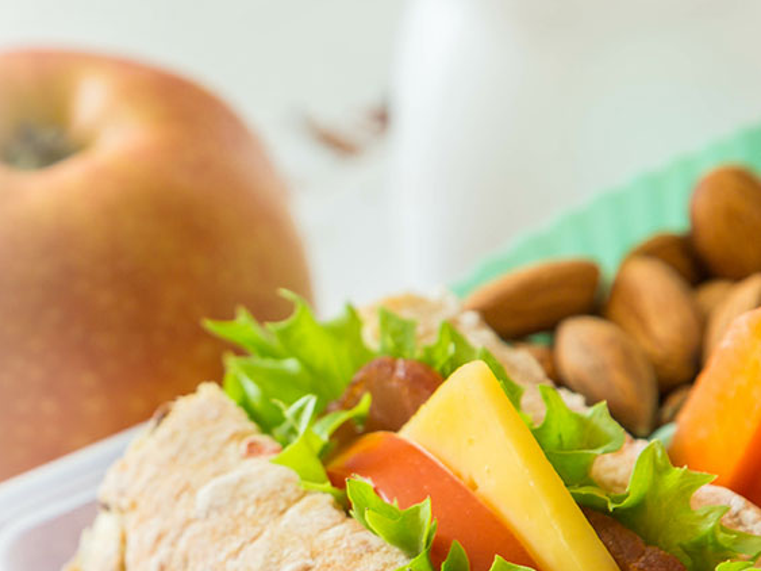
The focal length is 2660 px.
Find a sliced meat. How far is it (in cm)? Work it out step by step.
Position in the image: (388, 393)
Endpoints: (335, 436), (435, 370)
Span in the image = sqrt((435 - 335)**2 + (436 - 370)**2) = 120 px
True span ~ 1.6 cm
Distance from the camera = focal length * true span / span in the image = 2660 * 1.6 / 120 = 35.5 cm
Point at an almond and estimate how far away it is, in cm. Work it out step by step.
Position in the image: (658, 317)
Endpoints: (629, 257), (688, 382)
Span in the image = sqrt((688 - 629)**2 + (382 - 257)**2) = 138 px
True span ~ 2.1 cm
Distance from the camera = focal length * true span / span in the image = 2660 * 2.1 / 138 = 40.5 cm
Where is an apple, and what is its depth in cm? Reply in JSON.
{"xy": [15, 273], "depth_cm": 41.9}
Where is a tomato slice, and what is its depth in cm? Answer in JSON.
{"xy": [480, 547], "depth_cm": 32.1}
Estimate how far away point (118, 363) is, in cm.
42.1
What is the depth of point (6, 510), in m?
0.384
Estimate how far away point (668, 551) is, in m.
0.325
